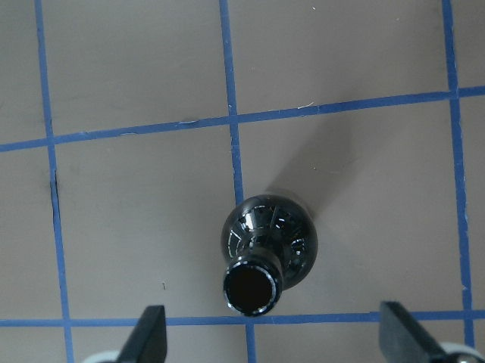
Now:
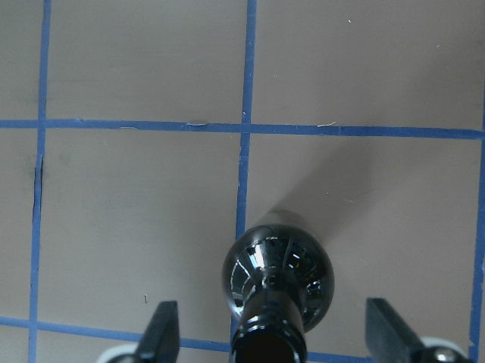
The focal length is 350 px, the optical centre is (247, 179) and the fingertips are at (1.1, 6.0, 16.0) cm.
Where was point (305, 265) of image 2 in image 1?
[290, 227]
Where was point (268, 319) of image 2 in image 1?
[250, 257]
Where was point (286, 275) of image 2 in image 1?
[273, 233]
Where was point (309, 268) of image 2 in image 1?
[293, 228]
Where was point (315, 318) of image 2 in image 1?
[303, 270]
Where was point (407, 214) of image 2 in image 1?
[390, 177]
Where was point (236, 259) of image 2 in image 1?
[230, 229]
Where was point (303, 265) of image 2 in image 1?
[288, 227]
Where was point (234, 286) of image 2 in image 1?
[231, 254]
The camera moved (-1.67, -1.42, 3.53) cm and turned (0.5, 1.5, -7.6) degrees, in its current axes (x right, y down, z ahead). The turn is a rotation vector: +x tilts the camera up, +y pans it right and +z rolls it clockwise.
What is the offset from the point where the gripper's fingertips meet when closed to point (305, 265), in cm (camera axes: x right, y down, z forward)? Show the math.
Match in image 1: (290, 227)
Lens distortion: small
Corrected for the turn = (290, 227) rotated by (-0.5, -1.5, 7.6) degrees = (274, 235)
Parallax in x = 274 − 305 = -31 px
Pixels from centre = 274 − 247 = 27 px
Depth = (focal length × move right − pixels from centre × move ahead) ÷ parallax = (350 × (-1.67) − 27 × 3.53) ÷ (-31) = (-584.5 − 95.31) ÷ (-31) = -679.81 ÷ (-31) = 21.9 cm
Right of the camera = (x − centre x) × depth ÷ focal length = (305 − 247) × 21.9 ÷ 350 = 3.6 cm
Down from the camera = (y − centre y) × depth ÷ focal length = (265 − 179) × 21.9 ÷ 350 = 5.4 cm
Offset = (right, down, depth) − fingertips = (3.6, 5.4, 21.9) − (1.1, 6.0, 16.0) = (2.5, -0.6, 5.9) cm
If I closed now, would that point be between the fingertips? no
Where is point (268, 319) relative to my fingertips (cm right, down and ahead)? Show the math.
Match in image 1: (250, 257)
Lens distortion: small
Corrected for the turn = (250, 257) rotated by (-0.5, -1.5, 7.6) degrees = (230, 259)
Parallax in y = 259 − 319 = -60 px
Pixels from centre = 259 − 179 = 80 px
Depth = (focal length × move down − pixels from centre × move ahead) ÷ parallax = (350 × (-1.42) − 80 × 3.53) ÷ (-60) = (-497 − 282.4) ÷ (-60) = -779.4 ÷ (-60) = 13.0 cm
Right of the camera = (x − centre x) × depth ÷ focal length = (268 − 247) × 13.0 ÷ 350 = 0.8 cm
Down from the camera = (y − centre y) × depth ÷ focal length = (319 − 179) × 13.0 ÷ 350 = 5.2 cm
Offset = (right, down, depth) − fingertips = (0.8, 5.2, 13.0) − (1.1, 6.0, 16.0) = (-0.3, -0.8, -3.0) cm
If I closed now, would that point be between the fingertips? maybe
